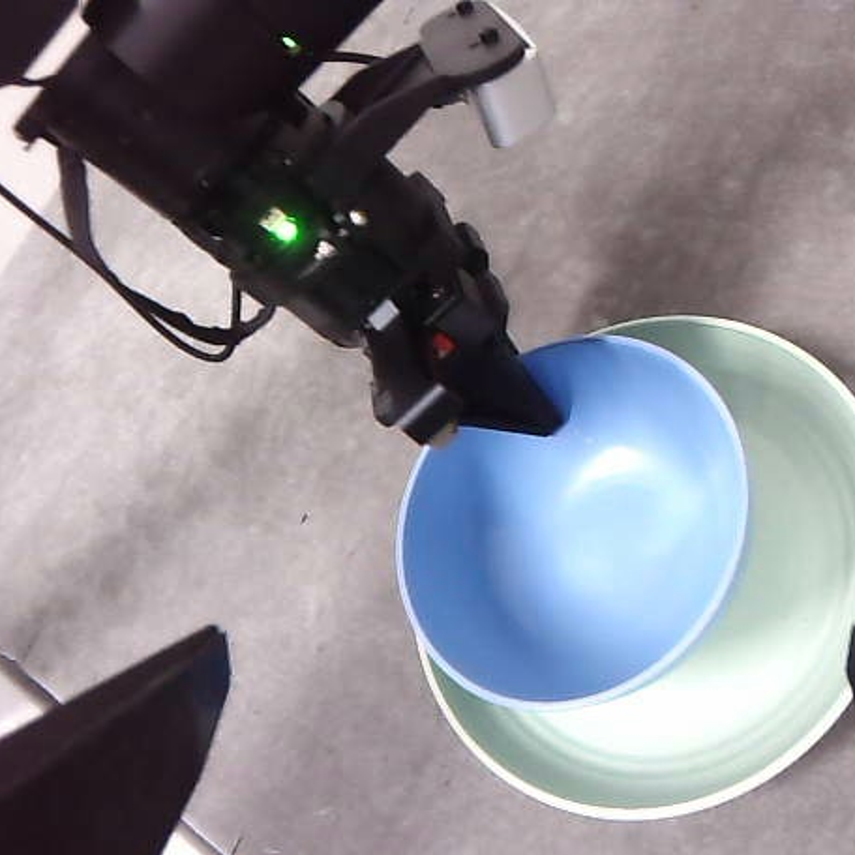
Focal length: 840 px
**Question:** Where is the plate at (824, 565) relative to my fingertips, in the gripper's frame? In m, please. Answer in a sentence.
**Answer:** Measured from the fingertips in the gripper's own frame, the plate at (824, 565) lies 0.106 metres to the right, 0.083 metres down and 0.174 metres forward.

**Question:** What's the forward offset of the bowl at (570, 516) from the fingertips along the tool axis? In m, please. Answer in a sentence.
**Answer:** Along where the gripper points, the separation between its tips and the bowl at (570, 516) is 0.222 metres.

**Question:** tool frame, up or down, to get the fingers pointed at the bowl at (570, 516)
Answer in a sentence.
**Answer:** To aim directly at the bowl at (570, 516), the end effector must shift, in its own frame, down.

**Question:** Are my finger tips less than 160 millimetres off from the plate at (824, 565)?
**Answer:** No

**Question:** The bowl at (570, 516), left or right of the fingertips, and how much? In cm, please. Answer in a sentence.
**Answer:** Laterally, the bowl at (570, 516) lies away from the gripper tips by 1.4 centimetres to the right.

